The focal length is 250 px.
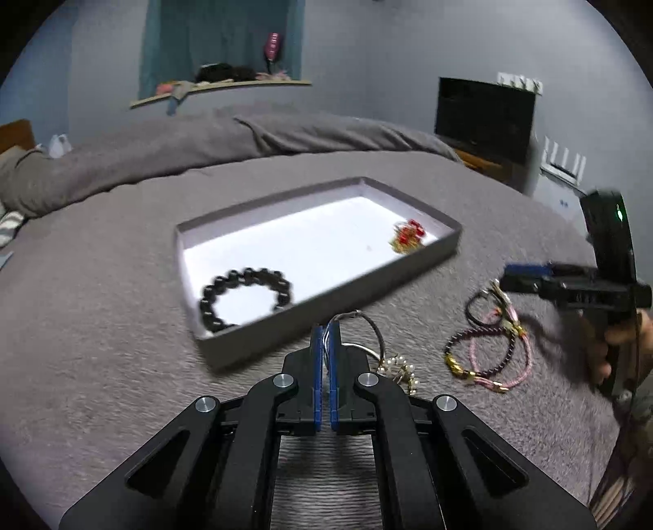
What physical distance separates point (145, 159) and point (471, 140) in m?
1.626

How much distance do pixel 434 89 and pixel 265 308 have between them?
214.2 cm

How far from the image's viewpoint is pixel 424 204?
0.308m

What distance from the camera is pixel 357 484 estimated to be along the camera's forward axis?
0.312 ft

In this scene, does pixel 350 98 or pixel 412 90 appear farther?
pixel 350 98

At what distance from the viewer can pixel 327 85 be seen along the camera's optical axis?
1.908 meters

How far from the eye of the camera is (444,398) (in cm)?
6.5

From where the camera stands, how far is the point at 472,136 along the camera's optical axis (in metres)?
1.186

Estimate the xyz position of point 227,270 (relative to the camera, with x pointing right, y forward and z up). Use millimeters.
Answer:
(-102, 244, -2)

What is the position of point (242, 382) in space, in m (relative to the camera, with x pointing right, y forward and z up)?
(-0.056, 0.150, -0.076)

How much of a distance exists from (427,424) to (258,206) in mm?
303

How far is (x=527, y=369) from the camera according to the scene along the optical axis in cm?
14.1

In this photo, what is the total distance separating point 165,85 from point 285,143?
5.917ft

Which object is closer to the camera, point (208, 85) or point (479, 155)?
point (479, 155)

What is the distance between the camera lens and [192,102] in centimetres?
152.6

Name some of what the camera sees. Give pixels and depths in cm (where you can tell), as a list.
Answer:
- pink cord bracelet (514, 367)
- black bead bracelet (245, 296)
- silver hoop earring (367, 326)
- grey box (327, 318)
- dark bead bracelet (482, 355)
- dark screen (486, 114): 103.1 cm

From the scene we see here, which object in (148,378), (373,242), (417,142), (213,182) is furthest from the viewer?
(417,142)

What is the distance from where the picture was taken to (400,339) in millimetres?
179
